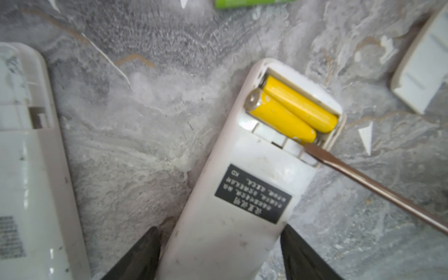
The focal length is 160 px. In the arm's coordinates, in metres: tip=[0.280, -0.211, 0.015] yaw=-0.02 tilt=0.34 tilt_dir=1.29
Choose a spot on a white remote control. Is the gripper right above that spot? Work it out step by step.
White remote control: at (242, 194)
Where the gripper would land: (217, 235)
Error right in the image ≈ 0.010 m
Error up in the image ≈ 0.031 m
Image right, in the arm's axes = (cos(yaw), sin(yaw)) = (cos(-0.02), sin(-0.02)) = (1.000, -0.020)
Image up, in the arm's axes = (-sin(yaw), cos(yaw)) = (0.020, 1.000)
Move = error right × image right + error up × image up = 0.010 × (1.000, -0.020) + 0.031 × (0.020, 1.000) = (0.011, 0.031) m
New position = tip + move = (0.280, -0.211) + (0.011, 0.031) = (0.291, -0.180) m
Distance to move = √(0.011² + 0.031²) = 0.033 m
Lined up (within 0.02 m)? 0.033 ≥ 0.02, so no
